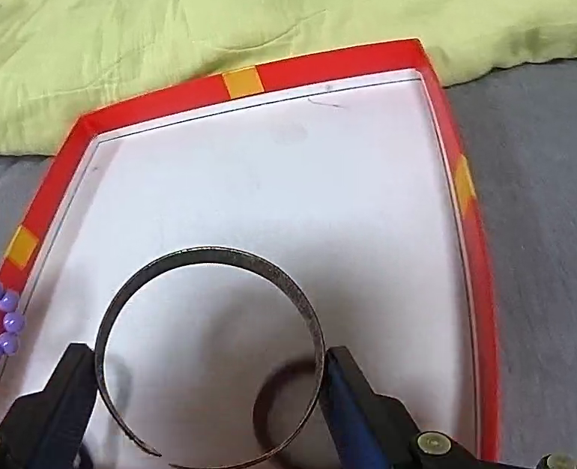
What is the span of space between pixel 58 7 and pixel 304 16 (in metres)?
0.247

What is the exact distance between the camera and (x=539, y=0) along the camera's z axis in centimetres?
24.1

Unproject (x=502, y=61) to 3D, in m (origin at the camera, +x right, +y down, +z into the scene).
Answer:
(0.149, -0.114, 0.273)

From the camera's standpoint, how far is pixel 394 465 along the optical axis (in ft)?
0.249

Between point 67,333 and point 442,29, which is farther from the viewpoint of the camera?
point 442,29

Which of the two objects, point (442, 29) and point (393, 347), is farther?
point (442, 29)

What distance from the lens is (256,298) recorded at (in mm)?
213

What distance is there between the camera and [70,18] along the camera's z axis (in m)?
0.329

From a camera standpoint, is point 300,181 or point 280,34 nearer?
point 300,181

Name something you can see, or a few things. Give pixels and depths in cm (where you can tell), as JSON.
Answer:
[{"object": "box", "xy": [240, 83], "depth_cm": 30.4}, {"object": "thin metal bangle", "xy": [210, 255]}, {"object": "dark red ring", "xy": [265, 407]}]

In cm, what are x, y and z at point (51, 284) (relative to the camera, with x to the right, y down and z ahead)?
(-14.9, 3.2, 26.3)

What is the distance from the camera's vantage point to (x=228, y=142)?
0.969 feet

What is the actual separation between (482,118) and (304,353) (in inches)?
7.04

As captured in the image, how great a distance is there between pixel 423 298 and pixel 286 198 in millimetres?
95

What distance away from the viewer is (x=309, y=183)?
0.824 feet

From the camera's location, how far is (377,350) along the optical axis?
182 mm

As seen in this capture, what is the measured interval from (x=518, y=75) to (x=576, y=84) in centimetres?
4.4

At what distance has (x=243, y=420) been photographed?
177 mm
